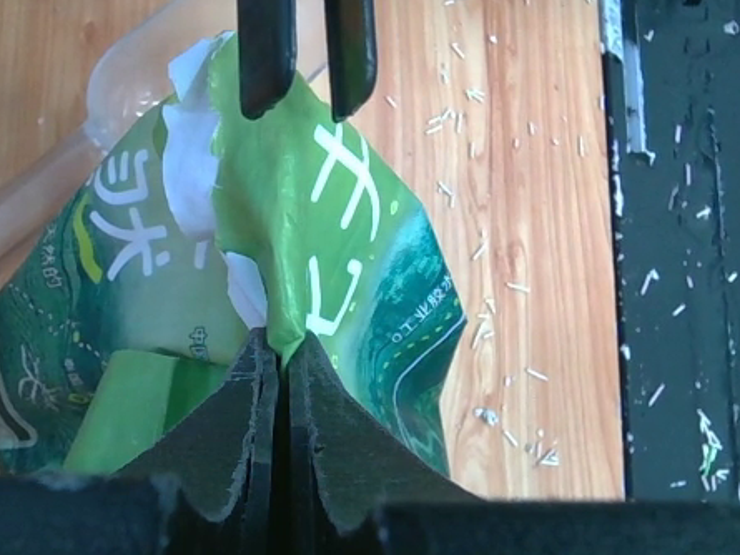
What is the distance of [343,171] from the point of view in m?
0.156

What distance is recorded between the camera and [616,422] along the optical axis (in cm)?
37.2

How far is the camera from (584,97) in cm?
38.6

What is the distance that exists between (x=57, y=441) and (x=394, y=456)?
0.145 metres

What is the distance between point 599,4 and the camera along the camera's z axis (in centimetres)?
39.5

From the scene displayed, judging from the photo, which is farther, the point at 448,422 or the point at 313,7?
the point at 448,422

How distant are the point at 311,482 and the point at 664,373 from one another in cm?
34.3

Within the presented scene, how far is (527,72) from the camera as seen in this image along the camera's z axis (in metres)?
0.375

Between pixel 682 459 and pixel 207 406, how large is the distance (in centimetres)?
34.1

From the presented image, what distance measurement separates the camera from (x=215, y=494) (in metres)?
0.072

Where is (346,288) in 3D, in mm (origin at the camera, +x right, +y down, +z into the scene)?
(-6, 3, 172)

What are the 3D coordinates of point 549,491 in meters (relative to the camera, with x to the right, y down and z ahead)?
(0.084, 0.102, 0.356)

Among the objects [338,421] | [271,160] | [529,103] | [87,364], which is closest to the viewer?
[338,421]

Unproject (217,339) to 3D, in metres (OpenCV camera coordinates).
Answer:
(-0.034, 0.014, 0.156)

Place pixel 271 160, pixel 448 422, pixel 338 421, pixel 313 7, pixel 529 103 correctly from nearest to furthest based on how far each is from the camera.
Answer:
pixel 338 421
pixel 271 160
pixel 313 7
pixel 448 422
pixel 529 103

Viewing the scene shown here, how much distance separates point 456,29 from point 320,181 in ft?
0.793

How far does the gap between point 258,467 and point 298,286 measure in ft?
0.187

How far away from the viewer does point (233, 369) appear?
12.2cm

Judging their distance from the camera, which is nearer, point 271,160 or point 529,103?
point 271,160

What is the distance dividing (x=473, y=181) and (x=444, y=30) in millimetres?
77

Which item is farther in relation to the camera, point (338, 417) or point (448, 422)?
point (448, 422)

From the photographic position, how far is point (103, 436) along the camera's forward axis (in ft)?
0.502

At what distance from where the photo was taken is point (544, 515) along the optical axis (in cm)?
3.5
